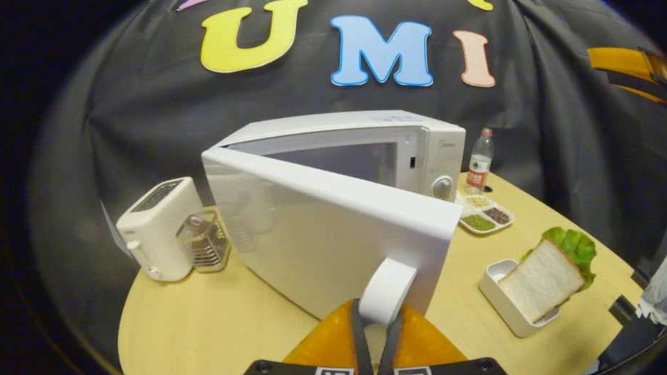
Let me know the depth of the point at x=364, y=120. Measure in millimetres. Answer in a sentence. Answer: Measured from the camera, the point at x=364, y=120 is 403 mm away.
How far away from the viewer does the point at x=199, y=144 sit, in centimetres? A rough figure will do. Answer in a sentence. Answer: The distance between the lens and the point at x=199, y=144 is 61 cm.
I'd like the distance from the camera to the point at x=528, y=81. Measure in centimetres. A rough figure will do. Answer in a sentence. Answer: From the lens, the point at x=528, y=81 is about 63 cm away.
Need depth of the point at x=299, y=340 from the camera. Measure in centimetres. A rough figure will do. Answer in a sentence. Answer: Along the camera's viewing axis, the point at x=299, y=340 is 27 cm out.
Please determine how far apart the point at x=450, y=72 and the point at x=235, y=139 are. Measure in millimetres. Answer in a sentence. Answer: The distance of the point at x=450, y=72 from the point at x=235, y=139 is about 752 mm.
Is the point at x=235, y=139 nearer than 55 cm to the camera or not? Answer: Yes.
